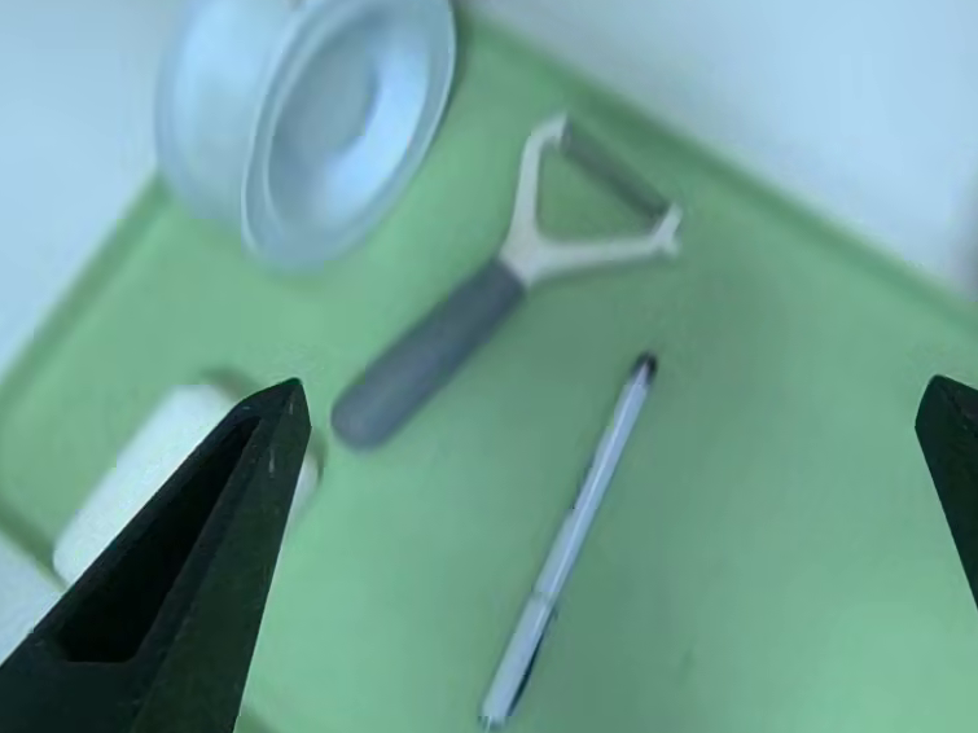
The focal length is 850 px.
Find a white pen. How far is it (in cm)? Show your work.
Pixel: (511, 677)
Edge pixels: (488, 728), (651, 354)
Apparent size = sqrt((651 - 488)**2 + (728 - 354)**2) = 408 px
Physical size ~ 14.1 cm
Depth = focal length * physical size / apparent size = 850 * 14.1 / 408 = 29.4 cm
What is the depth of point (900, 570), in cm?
28.0
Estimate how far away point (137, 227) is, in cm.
32.8
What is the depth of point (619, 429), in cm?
29.7
